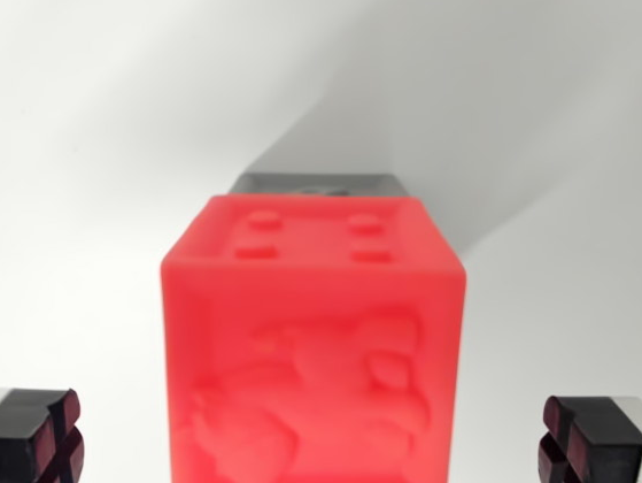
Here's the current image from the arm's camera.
What's the camera depth reading for the spot at pixel (378, 309)? In centimetres, please.
Answer: 10.2 centimetres
For the log: distance between the spot at pixel (60, 89) and the spot at pixel (378, 309)? In centimetres, please.
Answer: 14.7 centimetres
Checking: how far is the spot at pixel (25, 89) from my camera right now? In centimetres, please.
Answer: 19.4 centimetres
Tell me the distance between the spot at pixel (396, 472) and the spot at pixel (600, 343). In centimetres, please.
Answer: 14.0 centimetres
I'm wondering how far the spot at pixel (163, 388) is from the spot at pixel (25, 89). In centimetres, please.
Answer: 11.6 centimetres
The spot at pixel (600, 343) — depth? In centimetres, please.
Answer: 21.8 centimetres
Depth of the spot at pixel (163, 388) from the viewer? In centimetres, please.
Answer: 22.4 centimetres
